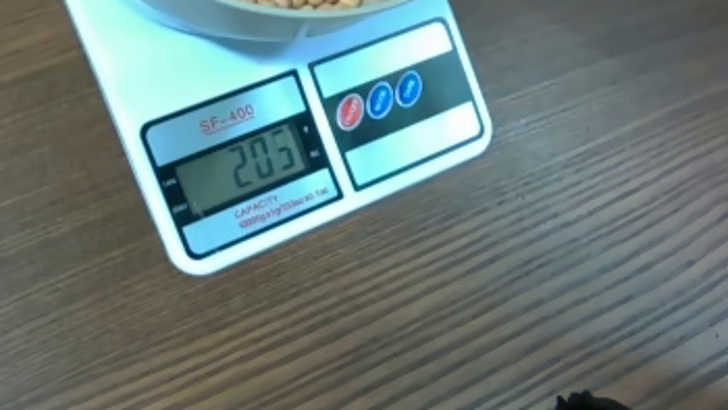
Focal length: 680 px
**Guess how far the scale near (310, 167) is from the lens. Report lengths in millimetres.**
about 271 mm

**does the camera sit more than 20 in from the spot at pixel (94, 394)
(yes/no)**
no

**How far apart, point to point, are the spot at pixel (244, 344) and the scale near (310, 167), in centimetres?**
about 7.6 cm

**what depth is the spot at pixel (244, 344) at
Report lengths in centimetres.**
about 26.8 cm

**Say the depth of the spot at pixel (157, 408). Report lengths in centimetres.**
about 25.3 cm

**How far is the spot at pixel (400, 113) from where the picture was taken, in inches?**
about 11.3 in

